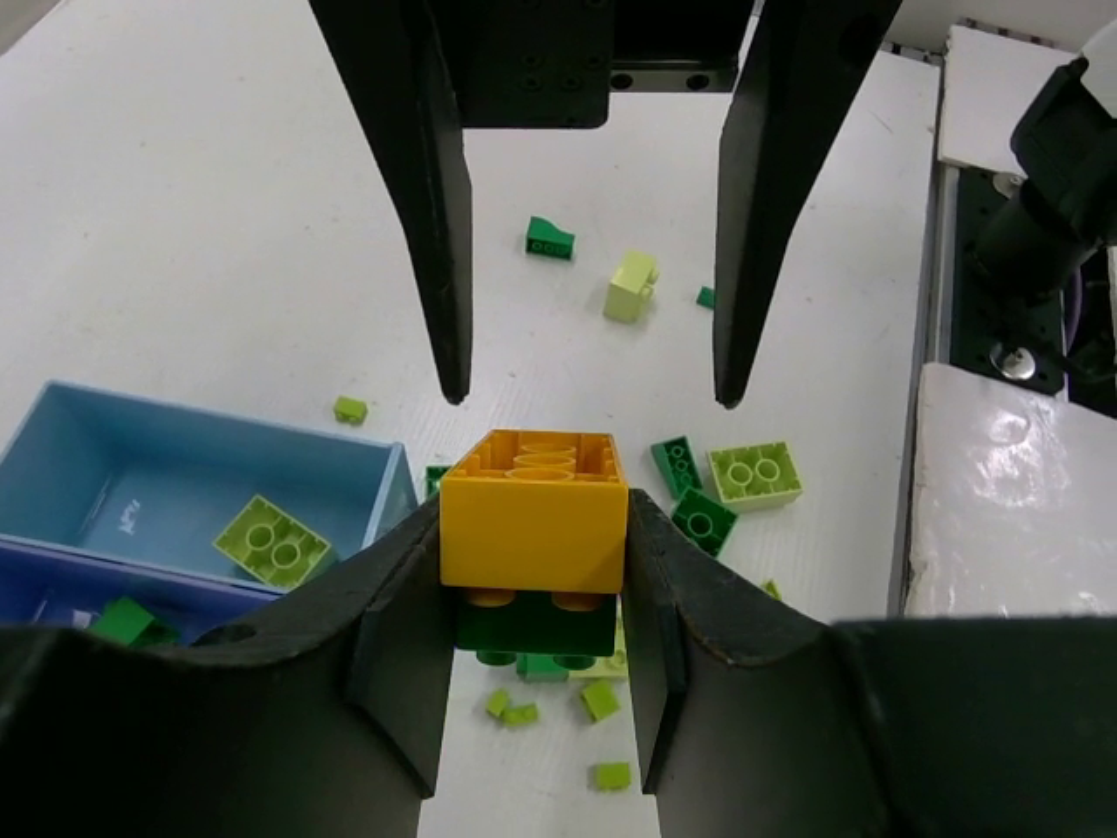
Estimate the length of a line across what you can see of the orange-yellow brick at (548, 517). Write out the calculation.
True size ~ 3.1 cm
Edge pixels: (440, 517), (627, 517)
Apparent size = 627 - 440 = 187 px
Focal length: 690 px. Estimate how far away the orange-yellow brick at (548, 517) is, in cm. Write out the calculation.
Depth = focal length * true size / apparent size = 690 * 3.1 / 187 = 11.4 cm
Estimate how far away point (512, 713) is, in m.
0.318
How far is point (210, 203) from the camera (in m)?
0.458
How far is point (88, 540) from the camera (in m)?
0.342
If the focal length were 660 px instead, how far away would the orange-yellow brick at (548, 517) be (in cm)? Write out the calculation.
Depth = focal length * true size / apparent size = 660 * 3.1 / 187 = 10.9 cm
